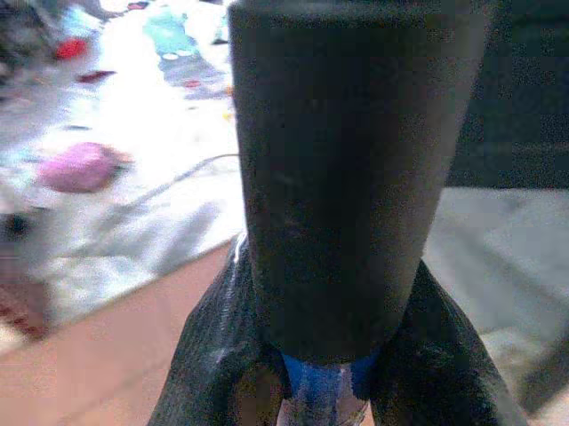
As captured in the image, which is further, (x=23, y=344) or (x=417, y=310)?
(x=23, y=344)

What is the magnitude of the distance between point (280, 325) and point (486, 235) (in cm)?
103.9

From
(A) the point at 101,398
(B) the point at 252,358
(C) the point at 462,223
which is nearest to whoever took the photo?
(B) the point at 252,358

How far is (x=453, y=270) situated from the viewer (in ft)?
2.957

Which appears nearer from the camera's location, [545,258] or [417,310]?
[417,310]

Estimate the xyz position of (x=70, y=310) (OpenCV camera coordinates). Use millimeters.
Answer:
(-586, 282, 983)

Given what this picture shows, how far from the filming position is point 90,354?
0.894 m

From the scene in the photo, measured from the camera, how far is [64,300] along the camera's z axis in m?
1.009

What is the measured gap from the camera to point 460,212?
1.011m

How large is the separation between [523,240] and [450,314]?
1.044 m

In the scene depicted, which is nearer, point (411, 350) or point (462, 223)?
point (411, 350)

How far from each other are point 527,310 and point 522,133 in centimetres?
44.3

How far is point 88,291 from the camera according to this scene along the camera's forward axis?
1020mm

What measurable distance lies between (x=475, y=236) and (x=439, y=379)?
1.019 meters

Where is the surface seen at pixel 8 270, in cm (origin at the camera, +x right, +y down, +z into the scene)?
(-68.9, 15.7, 89.7)

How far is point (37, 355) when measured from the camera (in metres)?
0.908

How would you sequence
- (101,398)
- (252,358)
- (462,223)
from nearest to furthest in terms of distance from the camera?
(252,358)
(101,398)
(462,223)

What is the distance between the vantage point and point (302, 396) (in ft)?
0.221

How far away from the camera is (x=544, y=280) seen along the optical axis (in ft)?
2.828

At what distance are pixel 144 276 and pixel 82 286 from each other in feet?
0.610

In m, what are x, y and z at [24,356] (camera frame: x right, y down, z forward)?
(-0.660, 0.379, 0.912)

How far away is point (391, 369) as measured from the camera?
6.2 centimetres
